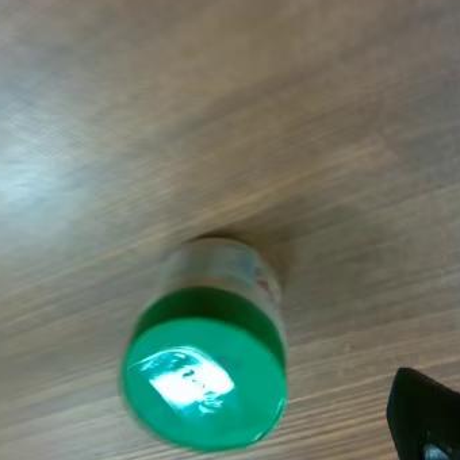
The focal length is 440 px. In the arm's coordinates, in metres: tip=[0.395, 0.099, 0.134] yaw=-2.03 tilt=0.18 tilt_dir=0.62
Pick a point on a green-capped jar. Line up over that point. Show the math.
Green-capped jar: pixel (203, 365)
Where the gripper would land: (192, 323)
Error right in the picture ≈ 0.004 m
Error up in the picture ≈ -0.012 m
Picture right, in the arm's axes = (cos(yaw), sin(yaw)) = (cos(-2.03), sin(-2.03)) = (-0.443, -0.896)
Picture up, in the arm's axes = (-sin(yaw), cos(yaw)) = (0.896, -0.443)
Move = error right · picture right + error up · picture up = 0.004 · (-0.443, -0.896) + (-0.012) · (0.896, -0.443) = (-0.013, 0.002) m
New position = tip + move = (0.395, 0.099) + (-0.013, 0.002) = (0.382, 0.101) m
Distance to move = √((-0.013)² + 0.002²) = 0.013 m
Lined up before the move (within 0.02 m)? 0.013 < 0.02, so yes
